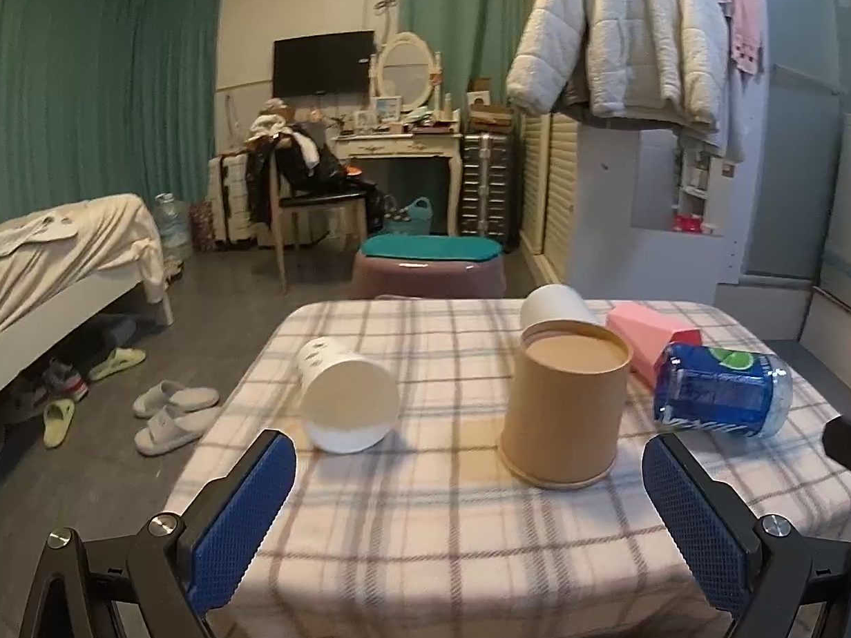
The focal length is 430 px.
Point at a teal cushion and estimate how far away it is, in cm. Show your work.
Position in the image: (443, 248)
Edges: (362, 246), (501, 249)
Size in pixels = √((501 - 362)² + (249 - 246)²) = 139 px
True size ≈ 31.0 cm
Distance from the camera = focal length × true size / size in pixels = 430 × 31.0 / 139 = 95.9 cm
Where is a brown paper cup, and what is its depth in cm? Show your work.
Position in the image: (558, 441)
Edges: (510, 394), (621, 415)
Size in pixels = √((621 - 510)² + (415 - 394)²) = 113 px
True size ≈ 7.2 cm
Distance from the camera = focal length × true size / size in pixels = 430 × 7.2 / 113 = 27.4 cm
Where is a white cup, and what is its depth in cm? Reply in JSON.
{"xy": [347, 395], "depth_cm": 27.5}
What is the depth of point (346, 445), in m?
0.282
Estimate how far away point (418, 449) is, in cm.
29.4
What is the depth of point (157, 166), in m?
2.681
